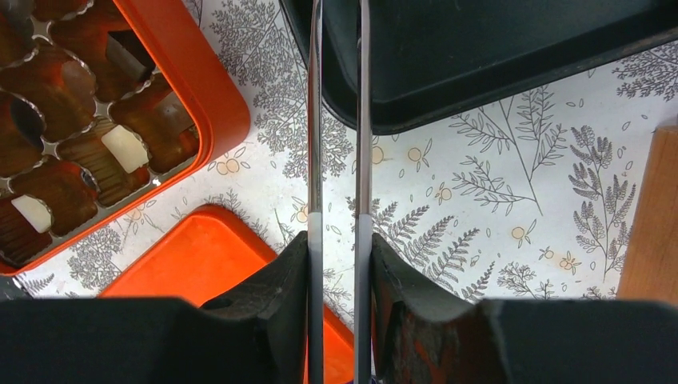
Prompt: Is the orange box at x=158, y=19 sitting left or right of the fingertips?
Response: left

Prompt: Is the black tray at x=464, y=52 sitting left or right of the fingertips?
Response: right

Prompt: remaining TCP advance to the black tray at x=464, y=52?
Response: 10.1 centimetres

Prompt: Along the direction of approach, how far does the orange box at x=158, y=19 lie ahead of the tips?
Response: 8.9 centimetres

